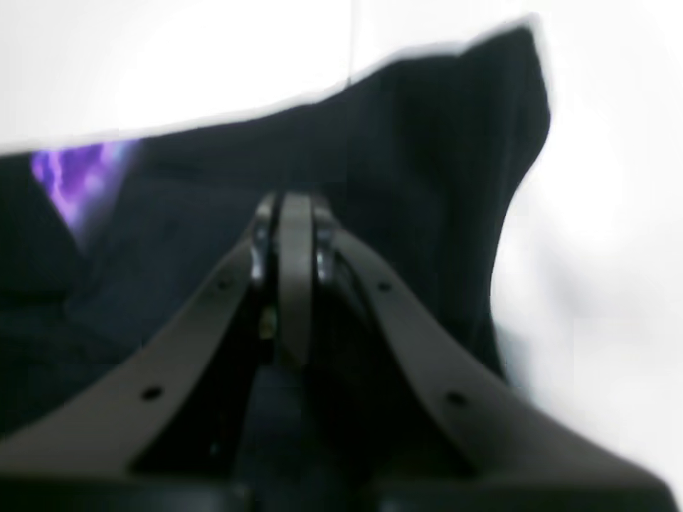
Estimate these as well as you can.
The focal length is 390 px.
**Question:** Estimate the distance that separates the spot at pixel (211, 171) and the spot at pixel (554, 334).
[a] 11.8 cm
[b] 25.5 cm
[c] 8.0 cm
[d] 17.3 cm
**Answer:** d

**Question:** What's the 3D distance the spot at pixel (245, 104) to the spot at pixel (22, 64)?
[a] 8.0 cm
[b] 16.6 cm
**Answer:** b

**Question:** Give me the depth of the spot at pixel (211, 171).
[a] 10.1 cm
[b] 63.4 cm
[c] 34.4 cm
[d] 18.6 cm
**Answer:** d

**Question:** Now determine: the spot at pixel (554, 334) or the spot at pixel (90, 121), which is farther from the camera?
[a] the spot at pixel (90, 121)
[b] the spot at pixel (554, 334)
**Answer:** a

**Question:** Need the closer of the spot at pixel (22, 64) and the spot at pixel (249, 96) to the camera.
[a] the spot at pixel (249, 96)
[b] the spot at pixel (22, 64)
**Answer:** a

**Question:** The spot at pixel (294, 86) — depth?
[a] 18.8 cm
[b] 11.0 cm
**Answer:** a

**Question:** Where along the depth axis is the spot at pixel (245, 104), counting from the camera?
[a] 19.2 cm
[b] 33.3 cm
**Answer:** a

**Question:** Taking depth into account, what's the distance between the spot at pixel (294, 86) and the spot at pixel (90, 121)?
[a] 12.7 cm
[b] 4.4 cm
[c] 6.3 cm
[d] 8.9 cm
**Answer:** a

